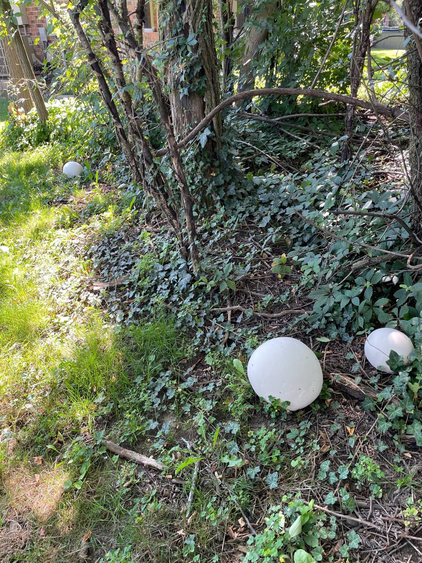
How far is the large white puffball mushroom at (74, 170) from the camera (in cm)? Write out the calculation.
Opposite edges: (62, 169), (83, 169)
Actual span ≈ 29.7 cm
Span in pixels = 83 - 62 = 21 px
Focal length ≈ 360 px
Distance from the camera = focal length × actual span / span in pixels = 360 × 29.7 / 21 = 509.1 cm
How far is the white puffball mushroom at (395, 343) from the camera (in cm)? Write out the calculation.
Opposite edges: (364, 348), (413, 348)
Actual span ≈ 26.8 cm
Span in pixels = 413 - 364 = 49 px
Distance from the camera = focal length × actual span / span in pixels = 360 × 26.8 / 49 = 196.9 cm
